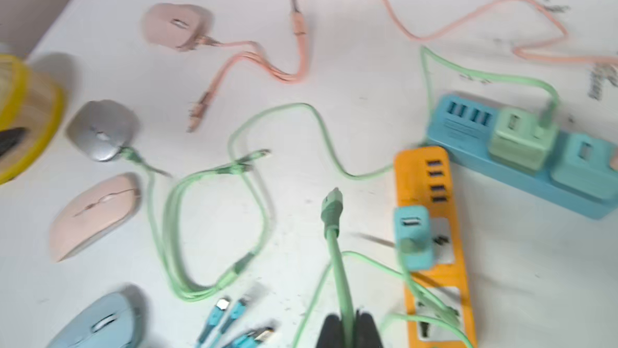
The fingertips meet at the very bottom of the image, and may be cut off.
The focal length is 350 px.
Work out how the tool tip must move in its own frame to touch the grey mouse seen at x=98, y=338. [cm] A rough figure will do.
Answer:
Move the gripper 23 centimetres left, 22 centimetres down and 15 centimetres forward.
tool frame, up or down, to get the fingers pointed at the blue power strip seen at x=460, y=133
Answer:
It's down.
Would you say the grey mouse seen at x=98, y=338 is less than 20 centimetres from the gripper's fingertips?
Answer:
No
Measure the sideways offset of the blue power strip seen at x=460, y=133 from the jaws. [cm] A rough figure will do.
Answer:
Maybe 10 centimetres right.
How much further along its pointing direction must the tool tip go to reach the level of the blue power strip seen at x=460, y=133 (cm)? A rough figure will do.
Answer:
22 centimetres.
